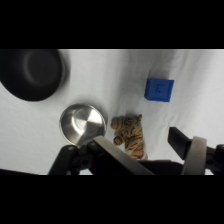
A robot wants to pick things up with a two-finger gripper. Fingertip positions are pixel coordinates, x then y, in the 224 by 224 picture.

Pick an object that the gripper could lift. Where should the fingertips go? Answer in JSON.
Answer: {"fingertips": [[141, 92], [173, 87]]}

